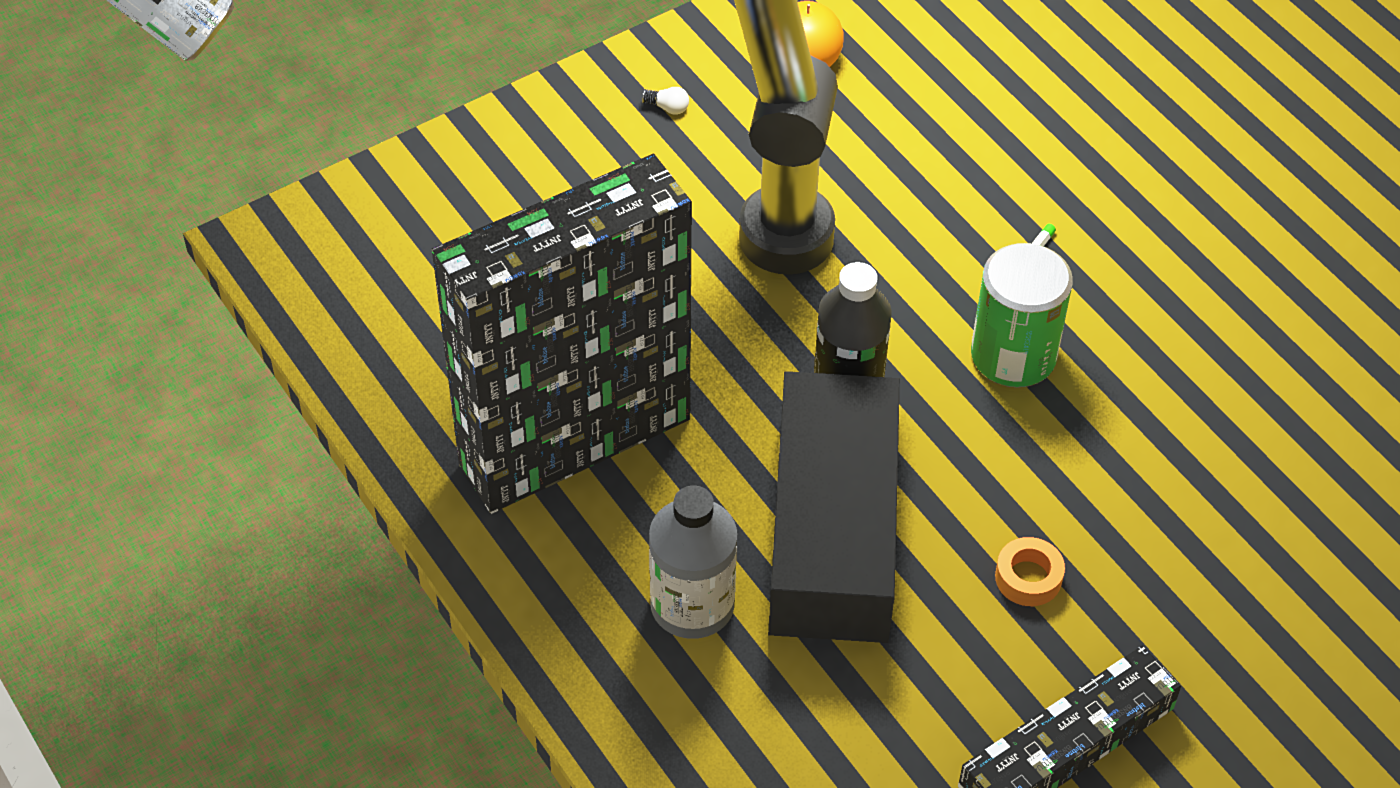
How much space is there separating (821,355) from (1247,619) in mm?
404

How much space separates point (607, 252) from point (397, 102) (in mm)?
1619

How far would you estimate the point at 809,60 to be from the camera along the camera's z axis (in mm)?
1928

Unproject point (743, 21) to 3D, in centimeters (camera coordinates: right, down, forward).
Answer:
(3.5, -29.7, 188.3)

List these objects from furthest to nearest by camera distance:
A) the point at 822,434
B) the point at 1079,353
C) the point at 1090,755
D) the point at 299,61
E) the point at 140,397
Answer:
1. the point at 299,61
2. the point at 140,397
3. the point at 1079,353
4. the point at 822,434
5. the point at 1090,755

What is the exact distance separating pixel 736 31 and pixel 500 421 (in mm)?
598

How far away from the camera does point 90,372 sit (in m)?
3.019

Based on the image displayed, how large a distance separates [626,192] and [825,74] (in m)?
0.279

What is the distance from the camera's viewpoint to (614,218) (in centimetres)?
175.9

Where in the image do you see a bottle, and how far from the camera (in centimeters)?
(692,564), 178.2 centimeters

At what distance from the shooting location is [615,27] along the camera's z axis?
11.167 feet

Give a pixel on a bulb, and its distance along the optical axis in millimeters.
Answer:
(668, 99), 2187 millimeters

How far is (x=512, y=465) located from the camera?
6.224 feet

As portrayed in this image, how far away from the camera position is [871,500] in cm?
186.1

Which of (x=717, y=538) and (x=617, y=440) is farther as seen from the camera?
(x=617, y=440)

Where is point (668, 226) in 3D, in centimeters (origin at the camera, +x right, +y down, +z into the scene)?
(-2.4, -12.6, 177.8)

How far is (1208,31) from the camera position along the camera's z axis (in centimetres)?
227.8

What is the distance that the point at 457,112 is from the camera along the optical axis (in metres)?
2.205
